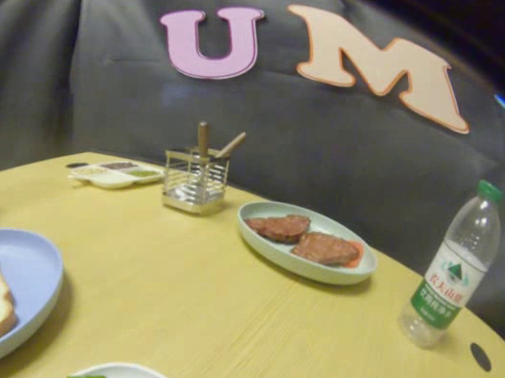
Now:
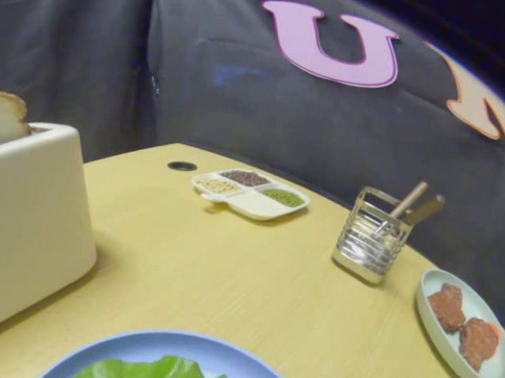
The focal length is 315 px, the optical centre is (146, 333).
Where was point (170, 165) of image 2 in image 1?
[68, 165]
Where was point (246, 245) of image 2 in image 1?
[98, 206]
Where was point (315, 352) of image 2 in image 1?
[110, 251]
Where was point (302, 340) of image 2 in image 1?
[102, 246]
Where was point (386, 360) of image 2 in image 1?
[184, 257]
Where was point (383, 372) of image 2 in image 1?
[177, 263]
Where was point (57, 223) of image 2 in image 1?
out of view
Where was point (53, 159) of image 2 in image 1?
out of view
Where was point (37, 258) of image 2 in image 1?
out of view
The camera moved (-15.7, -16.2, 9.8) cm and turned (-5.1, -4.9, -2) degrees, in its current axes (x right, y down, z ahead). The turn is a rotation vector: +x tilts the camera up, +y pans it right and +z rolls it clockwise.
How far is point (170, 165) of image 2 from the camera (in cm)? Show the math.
In image 1: (68, 165)
Lens distortion: too large to triangulate
Depth ≈ 50.0 cm
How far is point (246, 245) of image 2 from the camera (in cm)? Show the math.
In image 1: (98, 206)
Lens distortion: too large to triangulate
Depth ≈ 34.3 cm
